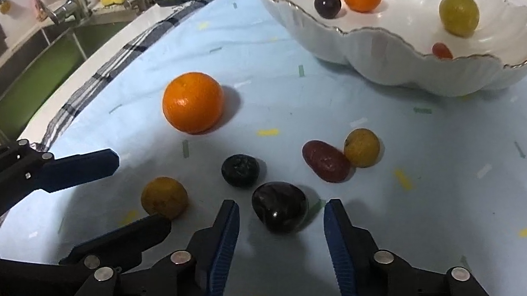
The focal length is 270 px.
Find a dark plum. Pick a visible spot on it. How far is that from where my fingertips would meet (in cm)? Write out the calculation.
Where the fingertips would meet: at (283, 207), depth ≈ 12.9 cm
Dark plum: at (280, 207), depth ≈ 12.6 cm
Ahead = object depth - fingertip depth = 12.6 - 12.9 = -0.3 cm
Right of the fingertips ≈ -0.2 cm
Down from the fingertips ≈ -0.1 cm
Distance = √(ahead² + right² + down²) = √((-0.3)² + (-0.2)² + (-0.1)²) = 0.4 cm
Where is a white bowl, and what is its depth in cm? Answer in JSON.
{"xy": [408, 72], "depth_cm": 14.7}
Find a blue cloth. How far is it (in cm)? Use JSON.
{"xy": [473, 226], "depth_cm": 11.9}
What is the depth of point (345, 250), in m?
0.083
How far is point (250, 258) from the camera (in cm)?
12.7
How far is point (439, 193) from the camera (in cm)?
13.7
